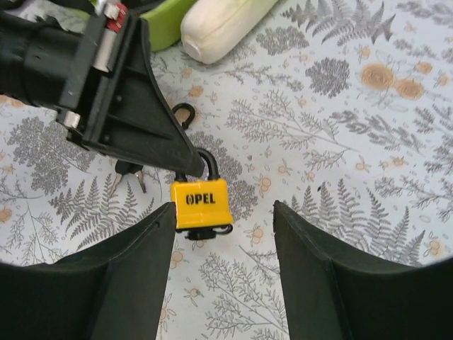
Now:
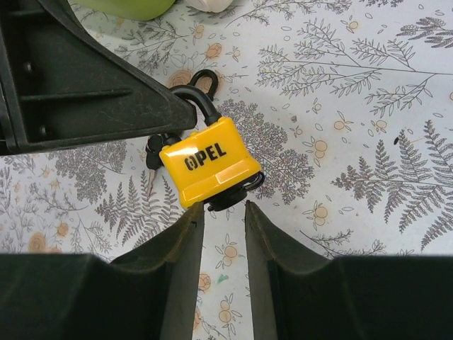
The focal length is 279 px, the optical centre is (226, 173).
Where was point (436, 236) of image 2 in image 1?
hidden
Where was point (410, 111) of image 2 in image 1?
[330, 170]
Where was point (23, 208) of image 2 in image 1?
out of view
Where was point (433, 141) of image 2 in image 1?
[342, 193]
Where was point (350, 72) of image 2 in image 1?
[295, 133]
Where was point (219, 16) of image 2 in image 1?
[205, 66]
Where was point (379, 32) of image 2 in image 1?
[319, 111]
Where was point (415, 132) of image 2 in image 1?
[332, 185]
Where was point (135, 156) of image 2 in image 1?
[104, 159]
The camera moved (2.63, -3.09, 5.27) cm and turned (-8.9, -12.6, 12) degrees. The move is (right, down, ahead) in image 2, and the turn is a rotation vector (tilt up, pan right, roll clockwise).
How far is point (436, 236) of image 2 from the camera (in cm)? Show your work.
Same point in image 1: hidden, so can't triangulate
Depth ≈ 20.9 cm
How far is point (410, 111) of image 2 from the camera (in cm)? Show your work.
Same point in image 1: (330, 170)
Lens distortion: small
With the camera's turn undone = (330, 170) rotated by (8.9, 12.6, -12) degrees = (402, 92)
Shift in y = 92 - 111 = -19 px
Pixels from centre = 92 - 173 = -81 px
Depth = (focal length * move down - pixels from centre * move ahead) / shift = (279 * (-3.09) - (-81) * 5.27) / (-19) = (-862.11 - (-426.87)) / (-19) = -435.24 / (-19) = 22.9 cm
